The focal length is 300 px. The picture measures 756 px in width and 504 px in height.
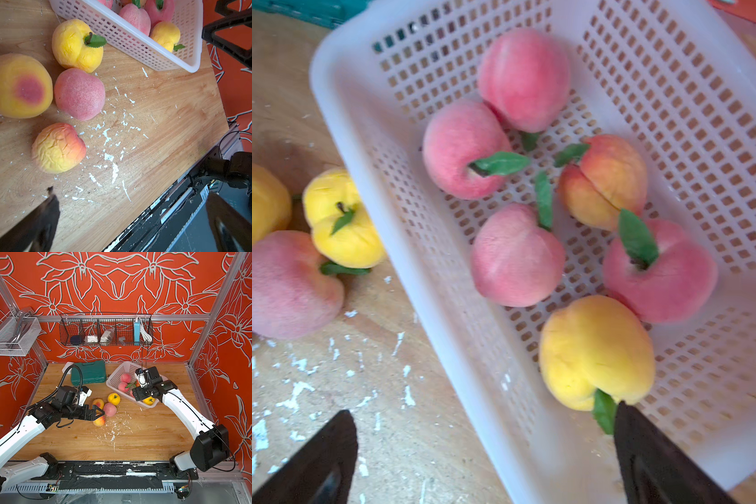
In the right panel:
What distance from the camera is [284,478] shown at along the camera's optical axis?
0.214 feet

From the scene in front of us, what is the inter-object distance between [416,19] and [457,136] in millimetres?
90

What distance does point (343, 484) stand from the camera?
8.5 centimetres

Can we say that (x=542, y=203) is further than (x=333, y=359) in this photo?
No

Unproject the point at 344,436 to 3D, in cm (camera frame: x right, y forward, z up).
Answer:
(-4.7, 8.6, -5.0)

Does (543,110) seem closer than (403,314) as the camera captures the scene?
Yes

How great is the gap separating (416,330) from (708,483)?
24.8 cm

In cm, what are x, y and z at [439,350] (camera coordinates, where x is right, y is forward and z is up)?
(-3.8, 17.3, -5.3)

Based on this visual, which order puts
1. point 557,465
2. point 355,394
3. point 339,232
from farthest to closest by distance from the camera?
point 355,394, point 339,232, point 557,465

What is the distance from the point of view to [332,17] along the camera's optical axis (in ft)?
0.98

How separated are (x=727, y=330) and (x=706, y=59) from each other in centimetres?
18.9

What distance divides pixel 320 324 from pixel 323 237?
68mm

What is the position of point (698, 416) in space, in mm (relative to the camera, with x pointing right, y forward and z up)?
(118, 194, -94)

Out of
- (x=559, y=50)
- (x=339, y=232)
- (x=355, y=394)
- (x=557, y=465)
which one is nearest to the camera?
(x=557, y=465)

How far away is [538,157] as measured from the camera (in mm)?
312

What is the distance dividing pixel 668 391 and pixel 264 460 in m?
0.34

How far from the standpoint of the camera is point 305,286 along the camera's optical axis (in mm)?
220

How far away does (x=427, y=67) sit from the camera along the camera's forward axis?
26.1cm

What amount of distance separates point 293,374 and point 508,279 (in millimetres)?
222

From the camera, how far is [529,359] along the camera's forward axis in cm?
27.1

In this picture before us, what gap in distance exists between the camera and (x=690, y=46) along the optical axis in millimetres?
236

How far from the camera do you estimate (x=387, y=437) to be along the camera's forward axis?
0.26 m
